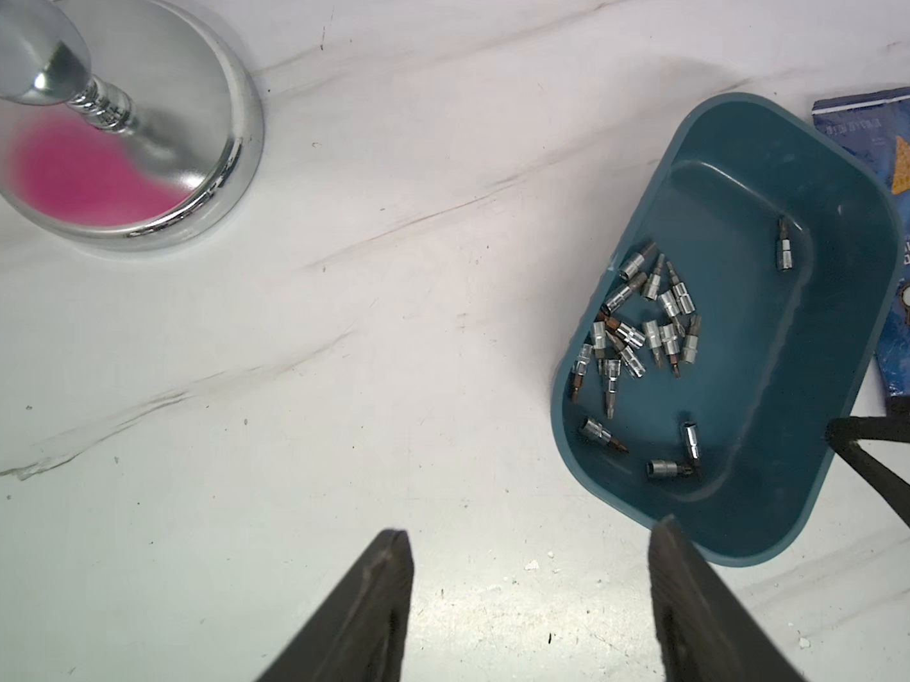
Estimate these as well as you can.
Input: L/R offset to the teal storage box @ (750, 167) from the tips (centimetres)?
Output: Should be 17.7 cm right.
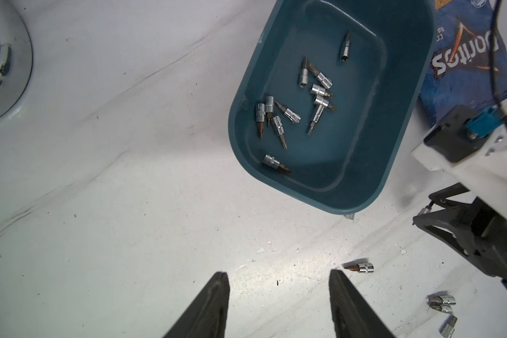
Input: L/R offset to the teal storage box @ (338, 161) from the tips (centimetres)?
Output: Should be 9.0 cm right.
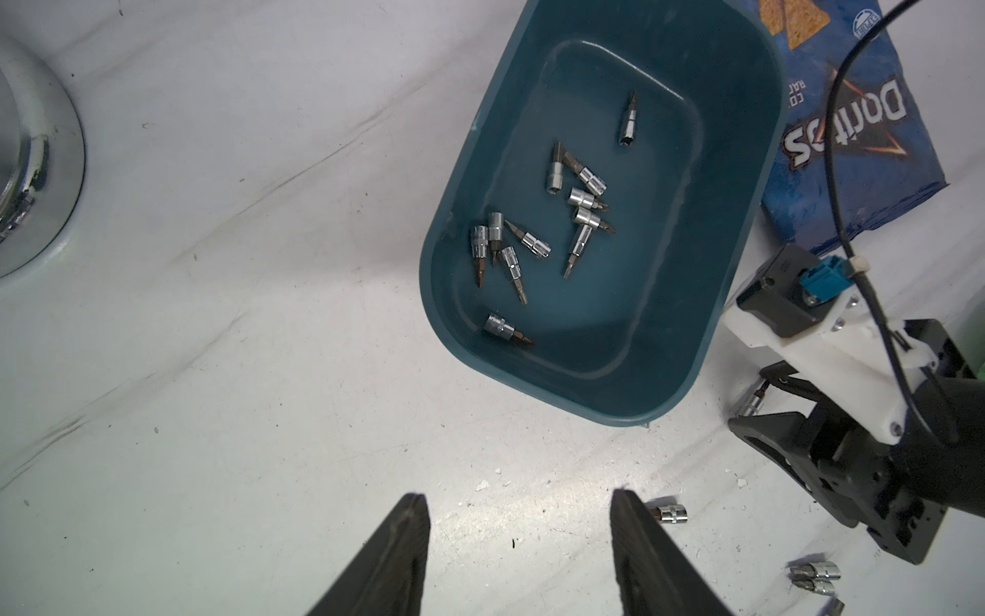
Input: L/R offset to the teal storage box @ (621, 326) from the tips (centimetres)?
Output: Should be 8.6 cm right.
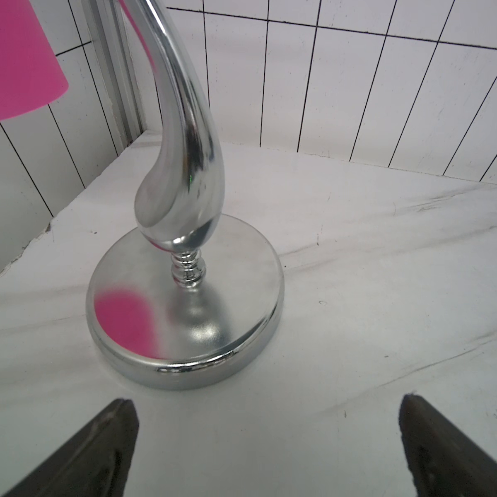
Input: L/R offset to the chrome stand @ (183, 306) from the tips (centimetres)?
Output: Should be 4.9 cm left.
